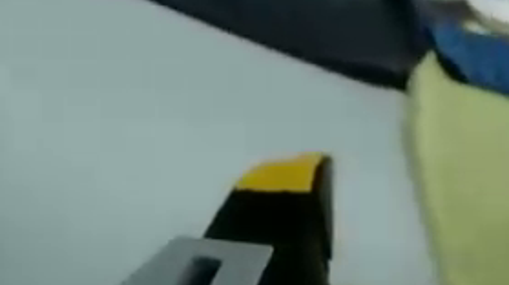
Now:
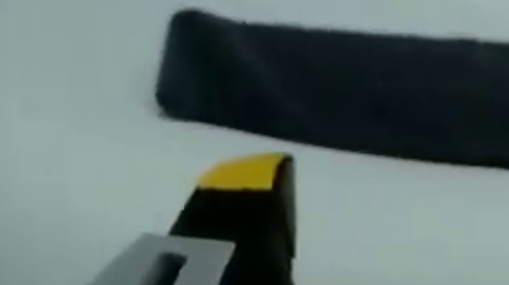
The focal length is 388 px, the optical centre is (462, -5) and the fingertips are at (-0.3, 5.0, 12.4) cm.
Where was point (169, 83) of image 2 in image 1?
out of view
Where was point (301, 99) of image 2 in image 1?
out of view
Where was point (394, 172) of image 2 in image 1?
[234, 46]
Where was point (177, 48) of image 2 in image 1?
out of view
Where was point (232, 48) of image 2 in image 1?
out of view
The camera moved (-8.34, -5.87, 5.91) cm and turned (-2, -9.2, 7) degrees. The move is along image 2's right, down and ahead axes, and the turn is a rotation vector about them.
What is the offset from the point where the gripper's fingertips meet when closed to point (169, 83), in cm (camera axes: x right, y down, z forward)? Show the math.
Same point in image 1: out of view, so can't triangulate
Depth by eye ≈ 17.7 cm
Right of the camera ≈ -17.4 cm
Down from the camera ≈ 5.2 cm
From the fingertips = (right, down, depth) - fingertips = (-17.4, 5.2, 17.7) - (-0.3, 5.0, 12.4) = (-17.1, 0.2, 5.3) cm
Between the fingers? no
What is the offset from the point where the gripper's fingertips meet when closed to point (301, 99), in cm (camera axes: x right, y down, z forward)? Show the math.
Same point in image 1: out of view, so can't triangulate
Depth by eye ≈ 21.7 cm
Right of the camera ≈ -9.8 cm
Down from the camera ≈ 6.3 cm
From the fingertips = (right, down, depth) - fingertips = (-9.8, 6.3, 21.7) - (-0.3, 5.0, 12.4) = (-9.5, 1.3, 9.3) cm
Between the fingers? no
